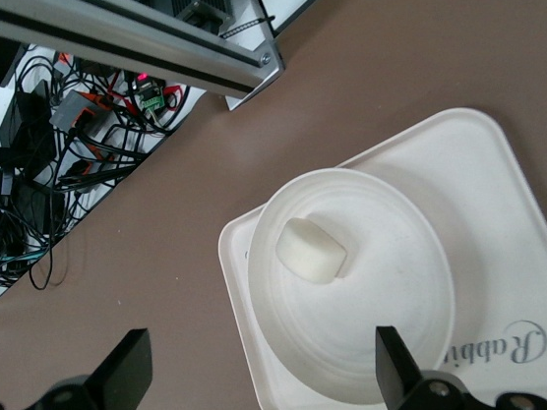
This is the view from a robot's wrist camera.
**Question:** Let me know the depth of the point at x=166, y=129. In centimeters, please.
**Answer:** 53.0cm

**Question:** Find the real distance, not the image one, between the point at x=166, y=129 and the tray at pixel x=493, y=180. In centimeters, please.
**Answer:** 41.4cm

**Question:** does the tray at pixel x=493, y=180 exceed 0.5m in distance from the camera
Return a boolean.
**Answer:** false

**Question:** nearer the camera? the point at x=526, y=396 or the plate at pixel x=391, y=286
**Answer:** the point at x=526, y=396

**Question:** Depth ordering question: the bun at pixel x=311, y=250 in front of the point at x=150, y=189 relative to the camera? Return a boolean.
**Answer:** true

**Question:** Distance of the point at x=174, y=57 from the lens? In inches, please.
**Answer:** 12.5in

